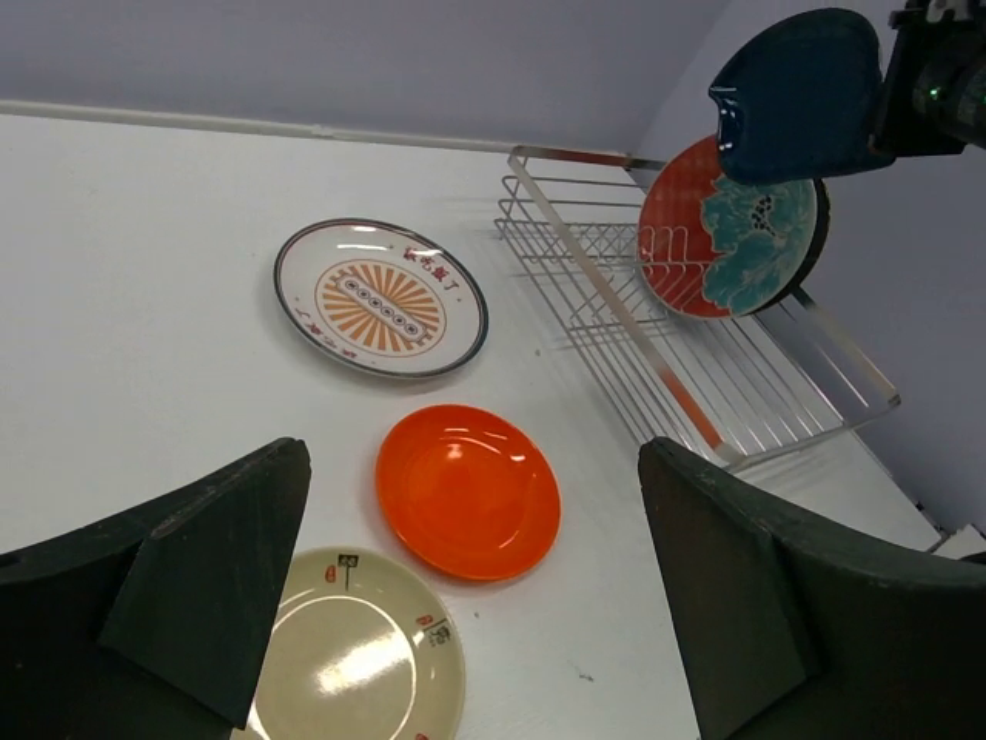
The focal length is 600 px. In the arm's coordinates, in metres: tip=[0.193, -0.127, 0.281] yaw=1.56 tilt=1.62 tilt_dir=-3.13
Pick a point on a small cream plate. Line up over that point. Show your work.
Small cream plate: pixel (364, 663)
Going straight down, the gripper lands at: (305, 711)
Gap right in the image ≈ 0.030 m
Gap up in the image ≈ 0.029 m
Image right, in the arm's axes = (cos(yaw), sin(yaw)) = (cos(1.56), sin(1.56)) = (0.011, 1.000)
Image up, in the arm's axes = (-sin(yaw), cos(yaw)) = (-1.000, 0.011)
Move = gap right * image right + gap up * image up = 0.030 * (0.011, 1.000) + 0.029 * (-1.000, 0.011) = (-0.029, 0.030) m
Target = tip + move = (0.193, -0.127) + (-0.029, 0.030) = (0.164, -0.097) m
Length of the move = sqrt((-0.029)^2 + 0.030^2) = 0.042 m
Lined up before the move (within 0.02 m)? 0.042 >= 0.02, so no
